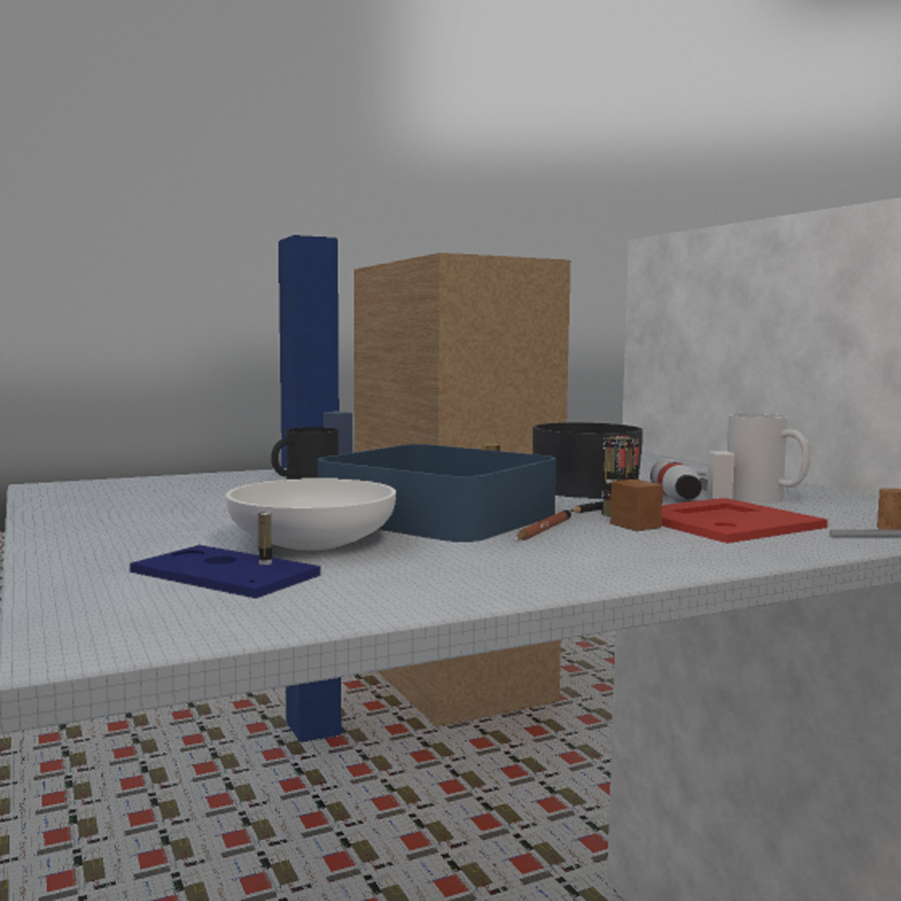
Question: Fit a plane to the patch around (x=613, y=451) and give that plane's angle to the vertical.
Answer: roughly 0°

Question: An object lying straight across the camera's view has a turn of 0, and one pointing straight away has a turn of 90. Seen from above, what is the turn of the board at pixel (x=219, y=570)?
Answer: roughly 31°

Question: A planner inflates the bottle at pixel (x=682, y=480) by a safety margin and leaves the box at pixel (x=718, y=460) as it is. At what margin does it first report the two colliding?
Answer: roughly 0.6 inches

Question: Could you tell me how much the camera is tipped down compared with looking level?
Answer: roughly 7°

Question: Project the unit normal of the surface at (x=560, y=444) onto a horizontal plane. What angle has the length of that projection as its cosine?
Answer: roughly 1°

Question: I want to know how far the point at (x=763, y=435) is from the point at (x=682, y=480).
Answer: roughly 4.8 inches

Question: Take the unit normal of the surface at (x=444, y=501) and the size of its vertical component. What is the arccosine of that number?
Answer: roughly 90°

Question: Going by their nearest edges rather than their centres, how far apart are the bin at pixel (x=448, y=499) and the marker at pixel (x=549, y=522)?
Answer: roughly 0.6 inches

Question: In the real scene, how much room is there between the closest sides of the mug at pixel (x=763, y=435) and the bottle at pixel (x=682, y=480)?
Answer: roughly 1.7 inches

